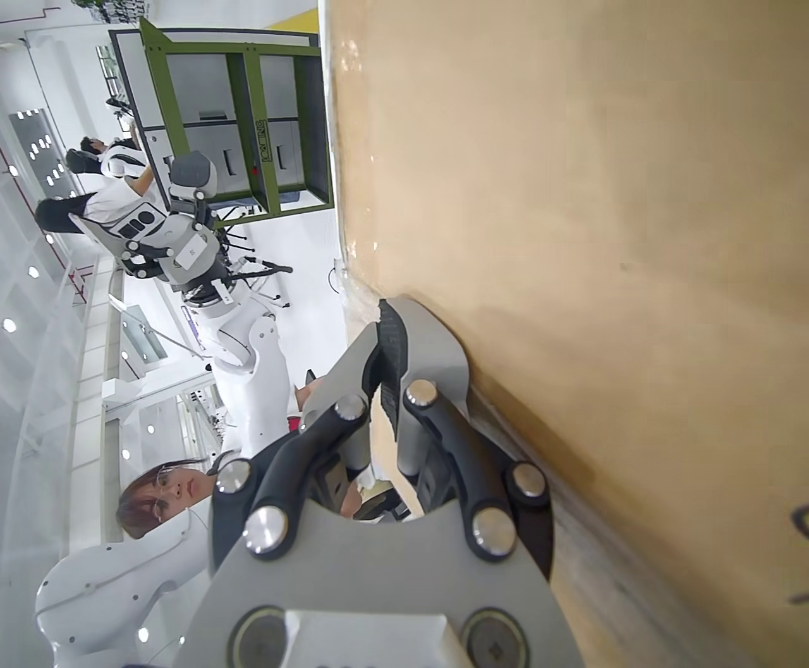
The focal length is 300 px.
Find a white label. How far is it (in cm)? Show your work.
Location: (198, 244)
Opposite edges: (179, 265), (203, 238)
Apparent size = sqrt((203 - 179)^2 + (265 - 238)^2) = 36 px
Physical size ≈ 3.8 cm
Distance from the camera = focal length * physical size / apparent size = 300 * 3.8 / 36 = 31.7 cm
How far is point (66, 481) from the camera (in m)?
3.61
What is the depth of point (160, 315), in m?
5.05
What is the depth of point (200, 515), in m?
0.45
